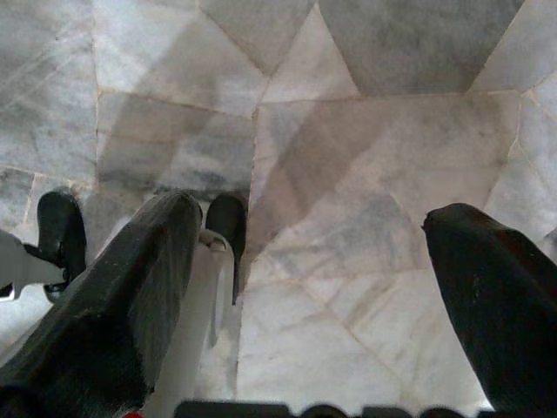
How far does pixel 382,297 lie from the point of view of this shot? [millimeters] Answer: 666 millimeters
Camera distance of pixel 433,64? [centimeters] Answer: 62.2 centimeters
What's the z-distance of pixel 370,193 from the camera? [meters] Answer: 0.635 meters
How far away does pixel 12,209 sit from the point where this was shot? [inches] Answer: 23.9 inches
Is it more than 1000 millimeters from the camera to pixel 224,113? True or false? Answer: false
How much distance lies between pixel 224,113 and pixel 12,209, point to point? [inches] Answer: 15.8 inches
